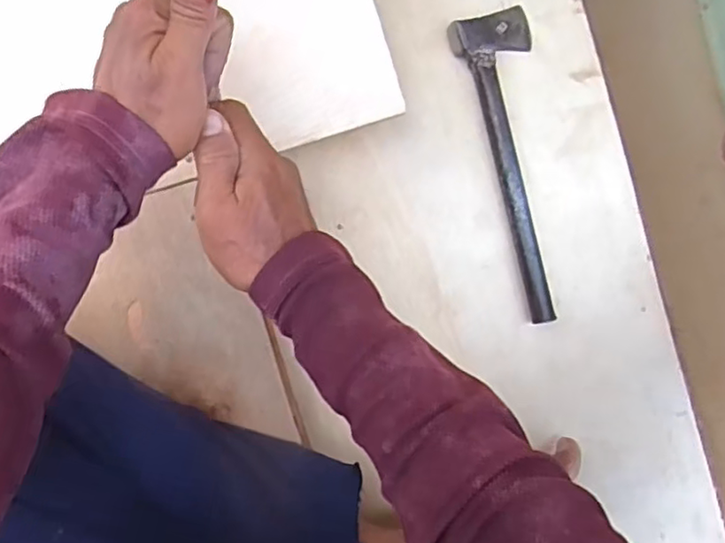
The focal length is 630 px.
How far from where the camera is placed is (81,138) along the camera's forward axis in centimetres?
32.6

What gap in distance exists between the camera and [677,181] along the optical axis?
0.750 meters

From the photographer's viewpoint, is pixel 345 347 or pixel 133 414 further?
pixel 133 414

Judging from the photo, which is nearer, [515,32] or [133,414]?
[133,414]

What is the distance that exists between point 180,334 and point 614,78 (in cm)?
65.6

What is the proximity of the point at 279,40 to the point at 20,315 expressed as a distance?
0.282 meters

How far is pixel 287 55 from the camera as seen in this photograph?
0.468 m

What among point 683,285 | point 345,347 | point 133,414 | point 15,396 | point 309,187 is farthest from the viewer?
point 683,285

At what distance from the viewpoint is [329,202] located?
54.2cm

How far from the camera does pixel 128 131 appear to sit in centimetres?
32.4

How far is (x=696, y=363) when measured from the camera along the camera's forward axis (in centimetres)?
81.8

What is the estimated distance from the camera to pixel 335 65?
472mm

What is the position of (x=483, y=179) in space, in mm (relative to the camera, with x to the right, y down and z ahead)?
(108, -81, 550)

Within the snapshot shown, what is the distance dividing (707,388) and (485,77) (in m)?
0.545

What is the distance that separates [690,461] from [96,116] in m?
0.575

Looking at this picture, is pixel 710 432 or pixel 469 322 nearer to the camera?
pixel 469 322

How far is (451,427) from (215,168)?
0.184m

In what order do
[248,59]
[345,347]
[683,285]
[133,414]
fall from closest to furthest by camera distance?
[345,347], [133,414], [248,59], [683,285]

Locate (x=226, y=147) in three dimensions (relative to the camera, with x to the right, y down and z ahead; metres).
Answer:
(-0.075, -0.069, 0.349)

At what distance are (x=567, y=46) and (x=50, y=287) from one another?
0.481 m

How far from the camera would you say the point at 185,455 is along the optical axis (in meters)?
0.407

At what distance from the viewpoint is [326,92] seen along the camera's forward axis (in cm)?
47.2

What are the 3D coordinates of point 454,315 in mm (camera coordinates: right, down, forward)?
(82, 39, 557)
